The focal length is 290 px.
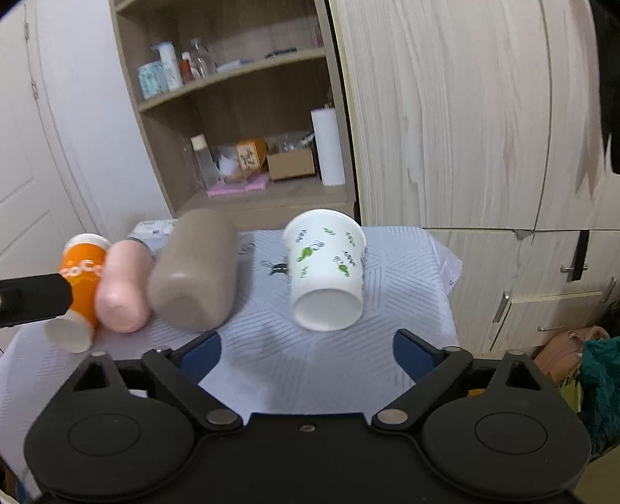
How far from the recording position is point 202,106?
0.762 metres

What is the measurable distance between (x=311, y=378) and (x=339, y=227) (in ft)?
0.384

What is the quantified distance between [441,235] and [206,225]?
463 mm

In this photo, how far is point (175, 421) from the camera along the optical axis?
52 millimetres

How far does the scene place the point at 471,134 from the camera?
0.402 meters

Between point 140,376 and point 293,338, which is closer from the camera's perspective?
point 140,376

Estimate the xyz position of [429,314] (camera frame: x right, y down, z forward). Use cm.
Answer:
(10.0, 3.7, 21.7)

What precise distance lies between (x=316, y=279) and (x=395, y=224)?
40.0 cm

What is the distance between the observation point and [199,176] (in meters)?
0.789

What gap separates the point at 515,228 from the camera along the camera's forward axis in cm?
48.4

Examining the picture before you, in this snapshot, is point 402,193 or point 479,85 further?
point 402,193

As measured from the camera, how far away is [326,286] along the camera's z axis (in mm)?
192

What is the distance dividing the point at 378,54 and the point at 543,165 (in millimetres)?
369

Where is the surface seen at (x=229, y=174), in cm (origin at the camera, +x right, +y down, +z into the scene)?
(-22.4, -27.4, 79.6)

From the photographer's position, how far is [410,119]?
41.7cm

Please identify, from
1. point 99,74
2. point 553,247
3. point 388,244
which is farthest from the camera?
point 99,74

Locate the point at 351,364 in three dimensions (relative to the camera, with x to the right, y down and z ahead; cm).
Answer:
(3.3, 6.8, 19.6)

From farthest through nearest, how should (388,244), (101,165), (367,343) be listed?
(101,165) > (388,244) > (367,343)

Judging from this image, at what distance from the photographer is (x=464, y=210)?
49.3 centimetres

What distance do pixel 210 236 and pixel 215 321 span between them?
7.2 centimetres

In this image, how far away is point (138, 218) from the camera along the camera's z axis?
3.999ft

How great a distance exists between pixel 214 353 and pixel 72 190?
1.529 meters
